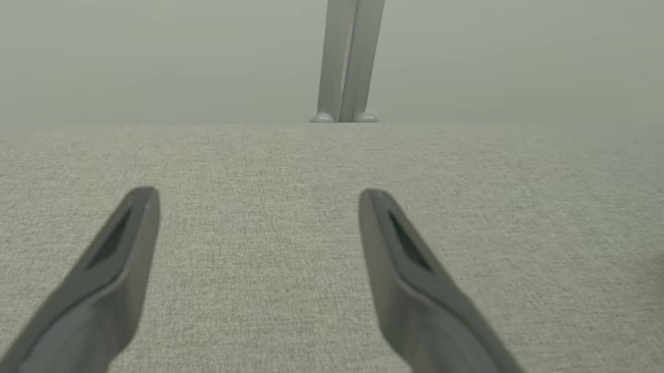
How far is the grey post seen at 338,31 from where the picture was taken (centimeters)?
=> 70.8 centimeters, roughly.
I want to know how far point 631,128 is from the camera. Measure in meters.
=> 0.511 meters, roughly.
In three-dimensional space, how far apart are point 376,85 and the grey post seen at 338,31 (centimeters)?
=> Best guess: 10.6 centimeters.
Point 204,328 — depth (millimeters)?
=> 230 millimeters or so.
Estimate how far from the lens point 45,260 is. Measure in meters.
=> Close to 0.253 meters.
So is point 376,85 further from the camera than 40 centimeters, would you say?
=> yes
